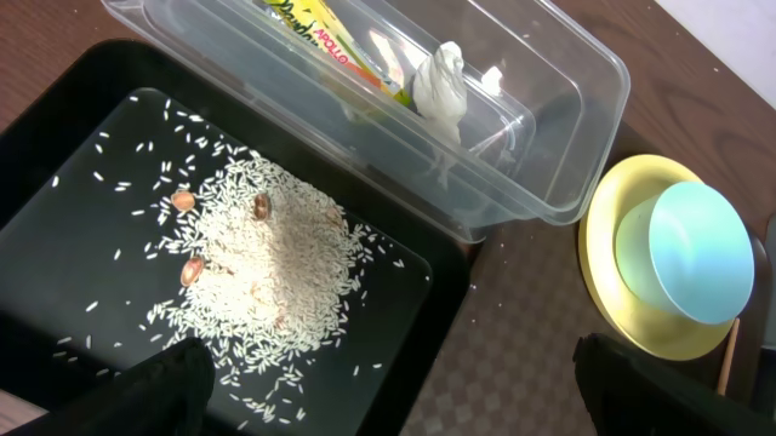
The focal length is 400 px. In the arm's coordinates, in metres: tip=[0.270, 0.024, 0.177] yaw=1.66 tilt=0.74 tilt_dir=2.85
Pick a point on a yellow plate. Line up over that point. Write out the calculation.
Yellow plate: at (674, 338)
Where the gripper would land: (301, 325)
Offset right in the image: about 0.335 m
Offset up in the image: about -0.012 m
Image right, in the arm's axes = (cos(yaw), sin(yaw)) = (cos(1.66), sin(1.66)) = (-0.089, 0.996)
Image up, in the arm's axes = (-sin(yaw), cos(yaw)) = (-0.996, -0.089)
Move = offset right * image right + offset up * image up = 0.335 * (-0.089, 0.996) + (-0.012) * (-0.996, -0.089) = (-0.018, 0.335) m
Target = tip + move = (0.270, 0.024) + (-0.018, 0.335) = (0.252, 0.359) m
Distance to move = sqrt((-0.018)^2 + 0.335^2) = 0.335 m
Already lined up (within 0.02 m)? 0.335 >= 0.02, so no
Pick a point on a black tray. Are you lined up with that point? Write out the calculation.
Black tray: at (68, 241)
Where the gripper would land: (301, 325)
Offset right in the image: about -0.144 m
Offset up in the image: about 0.049 m
Image right, in the arm's axes = (cos(yaw), sin(yaw)) = (cos(1.66), sin(1.66)) = (-0.089, 0.996)
Image up, in the arm's axes = (-sin(yaw), cos(yaw)) = (-0.996, -0.089)
Move = offset right * image right + offset up * image up = -0.144 * (-0.089, 0.996) + 0.049 * (-0.996, -0.089) = (-0.036, -0.148) m
Target = tip + move = (0.270, 0.024) + (-0.036, -0.148) = (0.234, -0.124) m
Distance to move = sqrt((-0.036)^2 + (-0.148)^2) = 0.152 m
Lined up (within 0.02 m)? 0.152 >= 0.02, so no
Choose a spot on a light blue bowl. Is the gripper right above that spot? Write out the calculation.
Light blue bowl: at (683, 247)
Where the gripper would land: (301, 325)
Offset right in the image: about 0.350 m
Offset up in the image: about 0.072 m
Image right, in the arm's axes = (cos(yaw), sin(yaw)) = (cos(1.66), sin(1.66)) = (-0.089, 0.996)
Image up, in the arm's axes = (-sin(yaw), cos(yaw)) = (-0.996, -0.089)
Move = offset right * image right + offset up * image up = 0.350 * (-0.089, 0.996) + 0.072 * (-0.996, -0.089) = (-0.103, 0.342) m
Target = tip + move = (0.270, 0.024) + (-0.103, 0.342) = (0.167, 0.366) m
Distance to move = sqrt((-0.103)^2 + 0.342^2) = 0.357 m
Lined up (within 0.02 m)? 0.357 >= 0.02, so no
